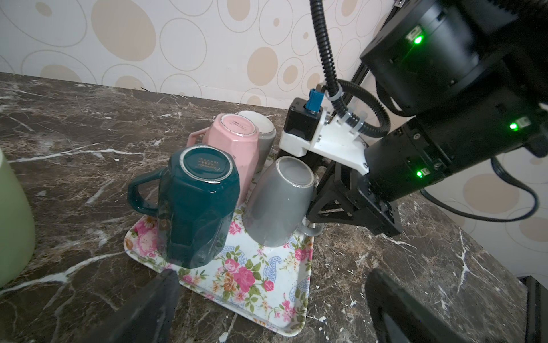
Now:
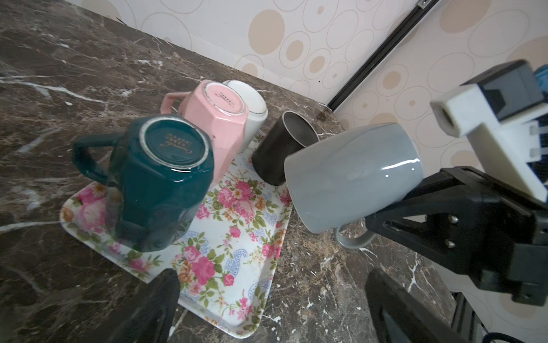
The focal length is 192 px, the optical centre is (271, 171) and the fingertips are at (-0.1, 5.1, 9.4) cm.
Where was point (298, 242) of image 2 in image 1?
[329, 243]
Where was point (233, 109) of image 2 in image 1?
[246, 131]
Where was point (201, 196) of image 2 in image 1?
[232, 206]
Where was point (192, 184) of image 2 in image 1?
[224, 193]
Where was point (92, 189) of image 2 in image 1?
[144, 221]
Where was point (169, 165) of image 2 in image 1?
[205, 180]
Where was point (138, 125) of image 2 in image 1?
[177, 155]
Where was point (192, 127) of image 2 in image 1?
[217, 150]
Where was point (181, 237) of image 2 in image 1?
[220, 252]
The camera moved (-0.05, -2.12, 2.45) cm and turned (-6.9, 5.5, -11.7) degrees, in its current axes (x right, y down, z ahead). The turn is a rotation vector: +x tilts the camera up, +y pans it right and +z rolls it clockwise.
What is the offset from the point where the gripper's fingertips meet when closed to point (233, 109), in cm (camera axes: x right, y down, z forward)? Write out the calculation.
In image 1: (246, 131)
Lens distortion: small, but non-square pixels can throw off triangulation
Estimated depth ≈ 20.9 cm
Right of the camera ≈ -4.2 cm
Down from the camera ≈ -6.3 cm
From the fingertips = (right, down, depth) - fingertips = (-4.2, -6.3, 20.9) - (-0.1, 5.1, 9.4) = (-4.1, -11.4, 11.5) cm
Between the fingers? no
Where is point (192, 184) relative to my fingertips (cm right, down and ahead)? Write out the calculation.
In image 1: (224, 193)
Lens distortion: small
With the camera's turn undone = (224, 193) rotated by (6.9, -5.5, 11.7) degrees = (203, 158)
Shift in y = 158 - 184 = -26 px
Pixels from centre = 158 - 171 = -13 px
Depth = (focal length * move down - pixels from centre * move ahead) / shift = (192 * (-2.12) - (-13) * 2.45) / (-26) = (-407.04 - (-31.85)) / (-26) = -375.19 / (-26) = 14.4 cm
Right of the camera = (x - centre x) * depth / focal length = (192 - 271) * 14.4 / 192 = -5.9 cm
Down from the camera = (y - centre y) * depth / focal length = (184 - 171) * 14.4 / 192 = 1.0 cm
From the fingertips = (right, down, depth) - fingertips = (-5.9, 1.0, 14.4) - (-0.1, 5.1, 9.4) = (-5.8, -4.1, 5.0) cm
Between the fingers? no
